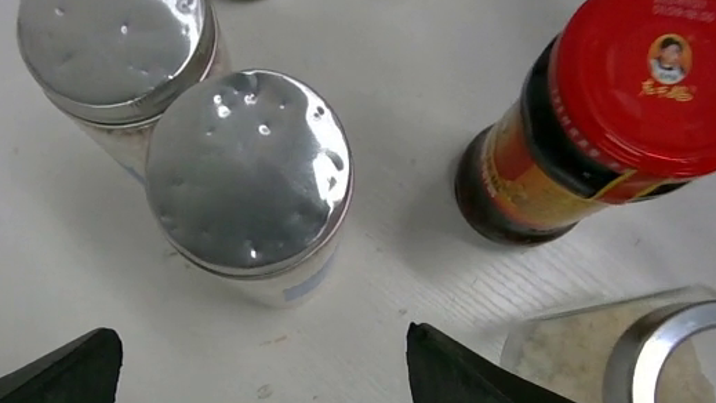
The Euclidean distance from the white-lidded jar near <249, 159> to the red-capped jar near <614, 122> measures 4.2 inches.
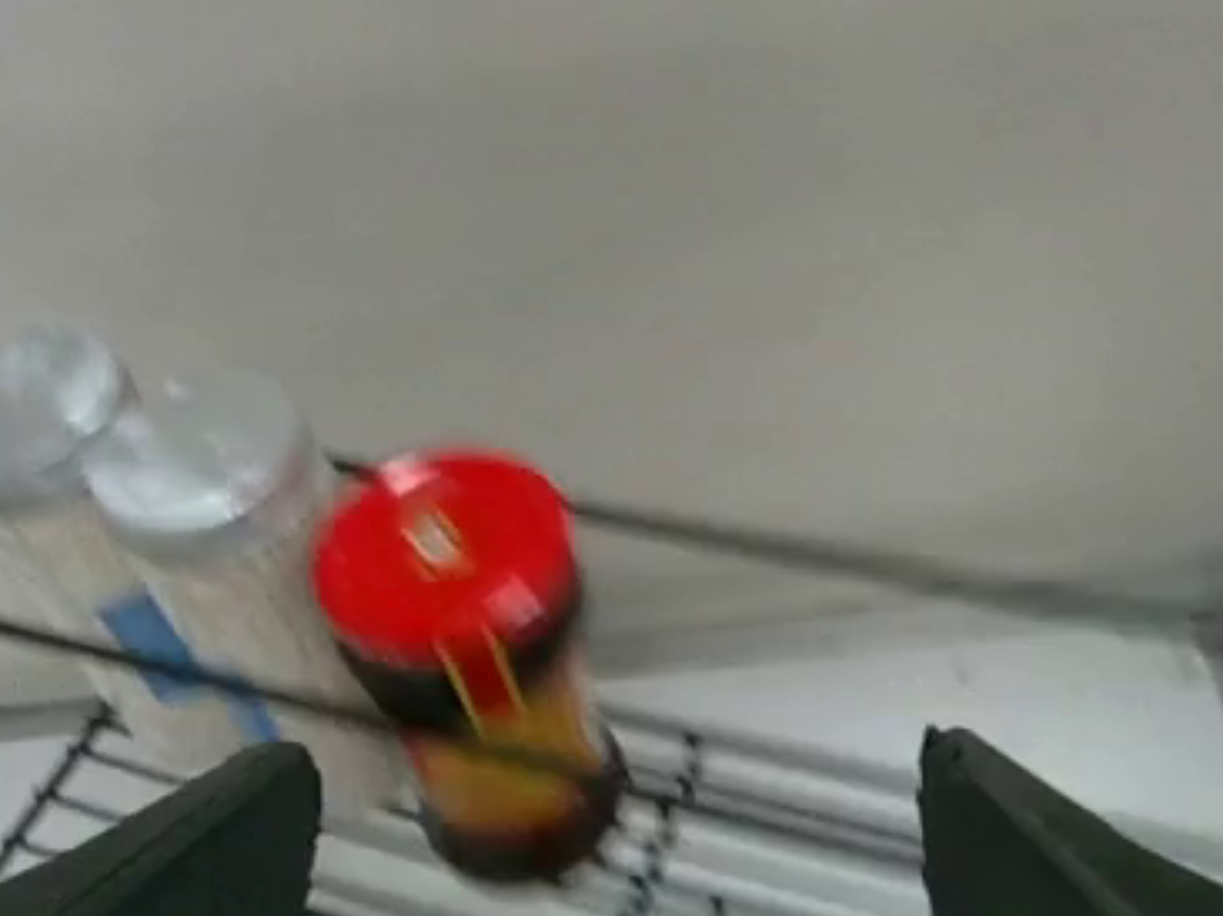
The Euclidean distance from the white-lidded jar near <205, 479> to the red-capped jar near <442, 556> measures 2.4 inches.
